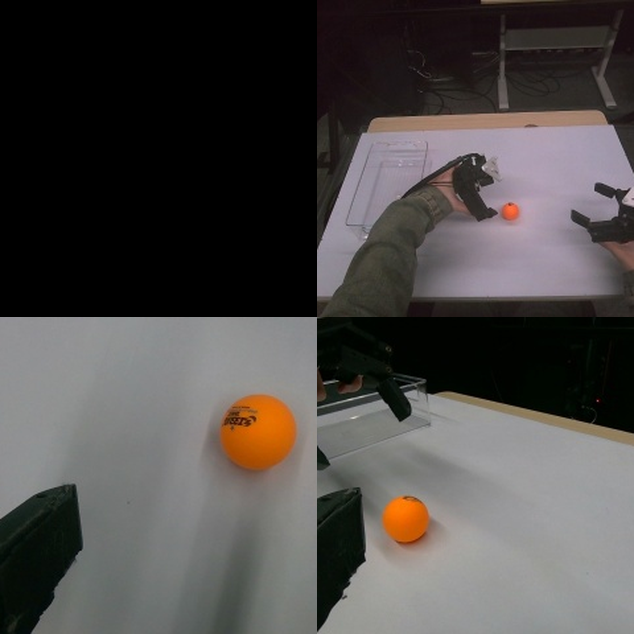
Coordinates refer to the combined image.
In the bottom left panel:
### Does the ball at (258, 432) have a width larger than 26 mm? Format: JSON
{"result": true}

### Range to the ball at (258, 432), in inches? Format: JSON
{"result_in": 6}

